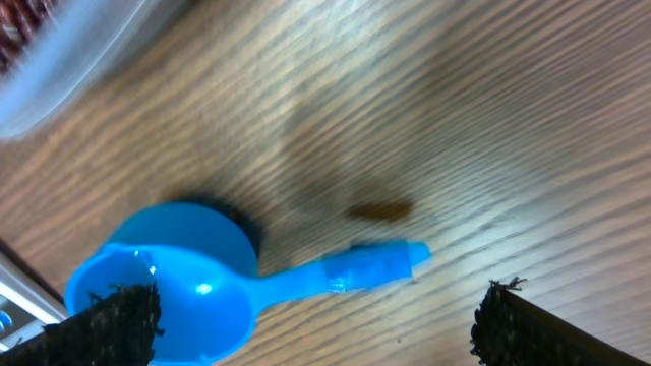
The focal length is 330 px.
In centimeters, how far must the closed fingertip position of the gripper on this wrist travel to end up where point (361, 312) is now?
12.3

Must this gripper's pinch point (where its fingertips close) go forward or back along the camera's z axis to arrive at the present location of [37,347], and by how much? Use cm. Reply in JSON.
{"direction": "back", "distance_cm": 3.7}

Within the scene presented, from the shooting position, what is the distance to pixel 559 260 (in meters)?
0.166

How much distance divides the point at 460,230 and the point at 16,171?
0.274m

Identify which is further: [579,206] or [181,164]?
[181,164]

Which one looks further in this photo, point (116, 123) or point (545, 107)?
point (116, 123)

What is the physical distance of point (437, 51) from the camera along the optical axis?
0.141m

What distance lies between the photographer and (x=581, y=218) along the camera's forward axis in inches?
6.15

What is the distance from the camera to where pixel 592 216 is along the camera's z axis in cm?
15.5

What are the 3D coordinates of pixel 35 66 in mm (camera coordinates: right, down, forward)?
(-85, -34, 97)

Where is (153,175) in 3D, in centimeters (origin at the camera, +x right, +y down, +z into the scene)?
(-10.0, -0.4, 19.4)

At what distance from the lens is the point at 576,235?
160 mm

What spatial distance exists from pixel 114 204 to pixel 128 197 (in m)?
0.013

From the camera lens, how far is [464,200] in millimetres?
164

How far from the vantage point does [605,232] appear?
157 millimetres

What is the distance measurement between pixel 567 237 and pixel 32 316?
0.353 m

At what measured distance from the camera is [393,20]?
0.457 feet

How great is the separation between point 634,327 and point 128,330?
0.769 feet

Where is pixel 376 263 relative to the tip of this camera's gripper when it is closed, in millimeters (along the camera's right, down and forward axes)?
(26, 5, 64)

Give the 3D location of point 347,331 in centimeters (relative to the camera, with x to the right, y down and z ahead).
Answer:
(1.6, 9.8, 21.4)

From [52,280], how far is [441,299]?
28.2 cm

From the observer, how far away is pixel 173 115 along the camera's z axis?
0.176 meters

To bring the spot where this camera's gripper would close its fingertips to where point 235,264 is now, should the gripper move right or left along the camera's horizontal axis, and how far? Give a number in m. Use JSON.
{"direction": "left", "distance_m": 0.041}

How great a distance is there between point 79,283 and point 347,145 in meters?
0.147
